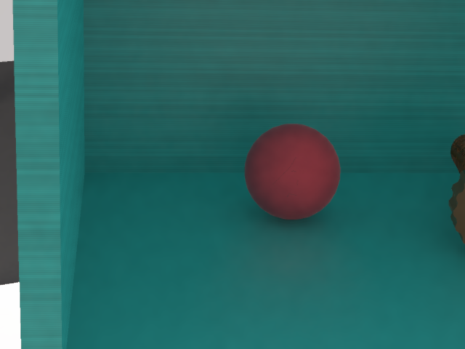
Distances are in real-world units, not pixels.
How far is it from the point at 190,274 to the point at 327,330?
0.219ft

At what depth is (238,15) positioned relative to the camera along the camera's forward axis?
550mm

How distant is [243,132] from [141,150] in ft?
0.159

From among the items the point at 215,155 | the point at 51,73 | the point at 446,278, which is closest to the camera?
the point at 51,73

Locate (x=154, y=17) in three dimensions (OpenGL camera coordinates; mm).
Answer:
(-35, 71, -546)

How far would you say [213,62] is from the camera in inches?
21.84

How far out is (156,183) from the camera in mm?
550

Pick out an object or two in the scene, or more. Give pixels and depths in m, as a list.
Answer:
- ball [292,171]: 0.482 m

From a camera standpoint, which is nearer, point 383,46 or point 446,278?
point 446,278

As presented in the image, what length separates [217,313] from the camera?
0.404 meters

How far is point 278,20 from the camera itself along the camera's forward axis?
552 millimetres

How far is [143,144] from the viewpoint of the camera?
22.14 inches

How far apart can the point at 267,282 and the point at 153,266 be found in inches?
1.72

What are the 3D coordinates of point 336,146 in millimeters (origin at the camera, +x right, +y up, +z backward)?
(49, 13, -571)

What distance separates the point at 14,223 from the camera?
123.77 inches

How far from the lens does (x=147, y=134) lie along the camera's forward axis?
56.1 centimetres

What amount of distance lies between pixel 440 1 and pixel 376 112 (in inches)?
2.33

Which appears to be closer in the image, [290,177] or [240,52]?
[290,177]
